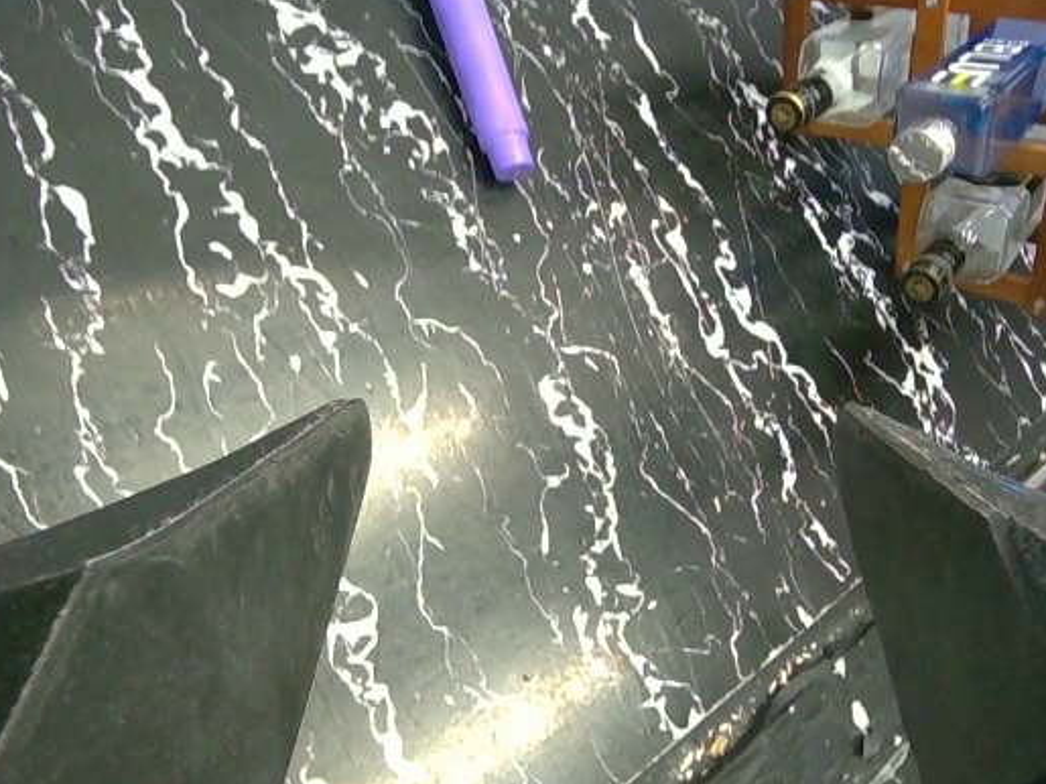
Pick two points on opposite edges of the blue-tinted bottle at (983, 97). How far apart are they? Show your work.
True span ≈ 7.3 cm
Endpoints: (953, 54), (1015, 144)
Span in pixels = √((1015 − 953)² + (144 − 54)²) = 109 px
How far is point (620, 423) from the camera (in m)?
0.471
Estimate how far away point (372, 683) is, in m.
0.351
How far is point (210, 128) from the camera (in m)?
0.417
